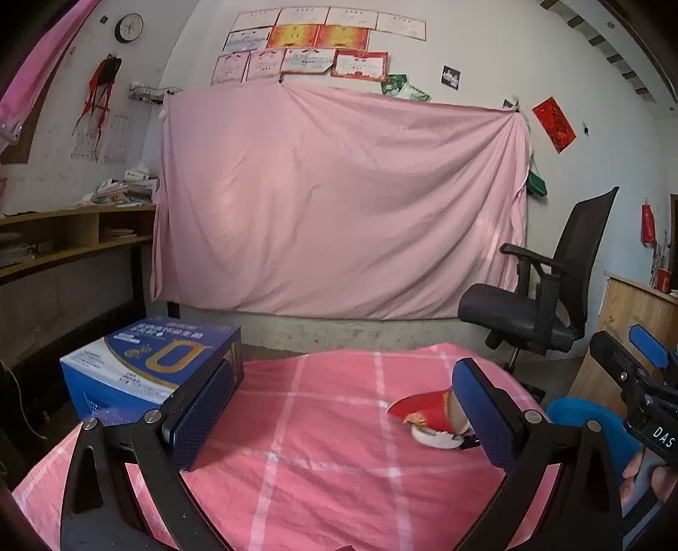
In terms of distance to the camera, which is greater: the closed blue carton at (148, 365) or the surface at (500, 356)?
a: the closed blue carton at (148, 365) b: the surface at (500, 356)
b
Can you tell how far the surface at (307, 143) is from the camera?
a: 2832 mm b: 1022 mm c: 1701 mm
b
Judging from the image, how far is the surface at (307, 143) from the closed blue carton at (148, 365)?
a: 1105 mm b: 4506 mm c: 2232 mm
a
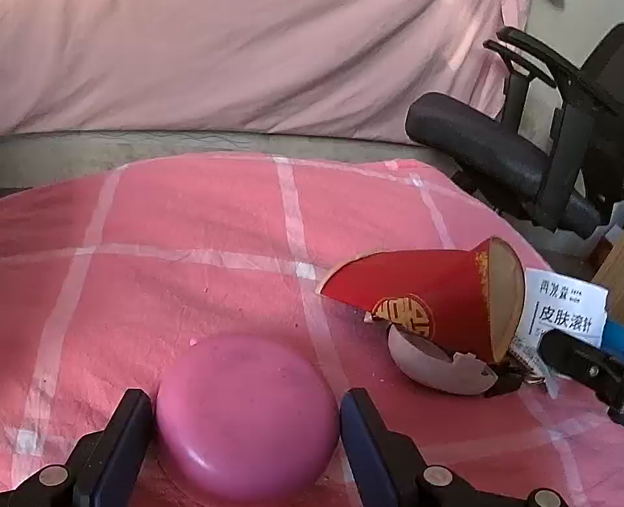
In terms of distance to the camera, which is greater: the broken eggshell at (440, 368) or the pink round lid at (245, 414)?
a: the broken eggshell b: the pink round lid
a
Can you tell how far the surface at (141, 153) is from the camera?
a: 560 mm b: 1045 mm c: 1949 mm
b
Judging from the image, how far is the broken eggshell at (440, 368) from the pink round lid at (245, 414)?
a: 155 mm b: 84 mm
b
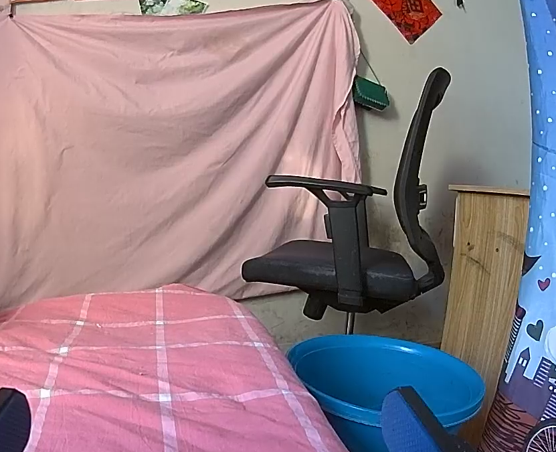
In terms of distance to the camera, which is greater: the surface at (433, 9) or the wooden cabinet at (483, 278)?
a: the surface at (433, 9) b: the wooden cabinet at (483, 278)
a
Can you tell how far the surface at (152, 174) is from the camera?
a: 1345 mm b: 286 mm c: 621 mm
a
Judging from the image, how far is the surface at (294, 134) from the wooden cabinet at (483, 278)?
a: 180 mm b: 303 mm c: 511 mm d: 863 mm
d
